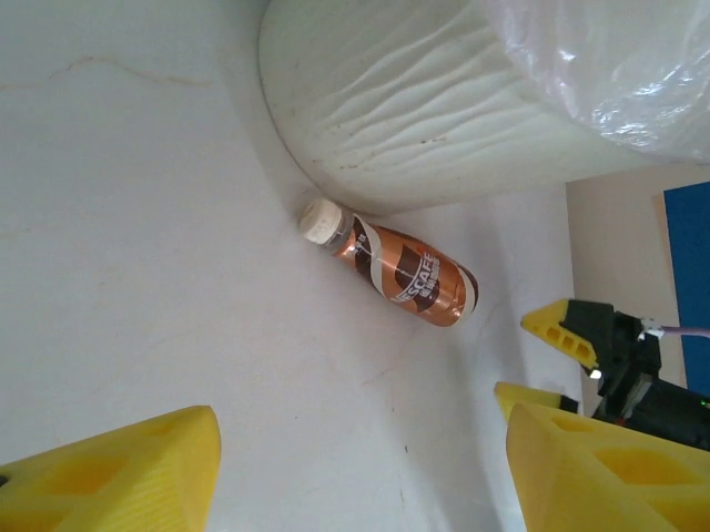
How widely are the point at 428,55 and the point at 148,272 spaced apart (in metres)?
0.192

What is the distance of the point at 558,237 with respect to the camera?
684 mm

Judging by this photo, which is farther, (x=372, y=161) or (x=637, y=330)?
(x=637, y=330)

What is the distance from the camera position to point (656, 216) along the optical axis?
2.261ft

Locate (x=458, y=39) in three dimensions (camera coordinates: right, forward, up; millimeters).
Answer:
(45, 189, 98)

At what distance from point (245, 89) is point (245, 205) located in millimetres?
87

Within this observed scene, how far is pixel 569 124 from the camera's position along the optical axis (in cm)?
18.0

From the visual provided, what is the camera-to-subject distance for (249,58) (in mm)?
320

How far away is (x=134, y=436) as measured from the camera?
77 mm

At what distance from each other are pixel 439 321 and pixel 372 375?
0.237 feet

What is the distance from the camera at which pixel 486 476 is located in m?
0.465

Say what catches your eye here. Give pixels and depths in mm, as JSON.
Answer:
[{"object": "bottle", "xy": [394, 268], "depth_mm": 331}]

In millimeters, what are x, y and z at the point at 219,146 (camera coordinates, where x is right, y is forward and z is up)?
(-93, 295, 80)

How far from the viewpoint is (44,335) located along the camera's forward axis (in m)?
0.215

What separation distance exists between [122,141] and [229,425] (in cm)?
18.4

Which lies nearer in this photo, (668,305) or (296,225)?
(296,225)

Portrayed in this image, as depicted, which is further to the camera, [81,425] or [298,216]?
[298,216]

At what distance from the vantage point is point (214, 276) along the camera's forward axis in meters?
0.281
